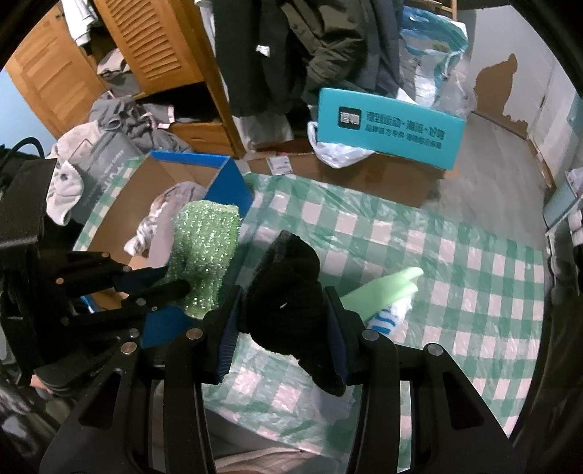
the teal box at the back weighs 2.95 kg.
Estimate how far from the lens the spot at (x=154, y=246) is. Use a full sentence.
In this image, the depth of the spot at (x=154, y=246) is roughly 35 centimetres.

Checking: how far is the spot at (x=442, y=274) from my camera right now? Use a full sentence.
The distance between the lens and the spot at (x=442, y=274) is 28 centimetres.

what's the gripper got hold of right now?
it looks like it's holding or touching something crumpled and dark over the checked surface.

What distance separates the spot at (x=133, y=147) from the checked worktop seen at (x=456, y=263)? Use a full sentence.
As the crow flies, the spot at (x=133, y=147) to the checked worktop seen at (x=456, y=263) is 95 centimetres.

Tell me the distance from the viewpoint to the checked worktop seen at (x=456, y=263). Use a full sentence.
The distance from the camera to the checked worktop seen at (x=456, y=263) is 28 centimetres.

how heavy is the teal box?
2.95 kg

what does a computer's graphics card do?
it does the calculations needed to draw images and video on the screen.

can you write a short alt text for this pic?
a black robot gripper reaches over a green and white checked surface with boxes and hanging clothes around it.

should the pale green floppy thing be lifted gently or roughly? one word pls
gently

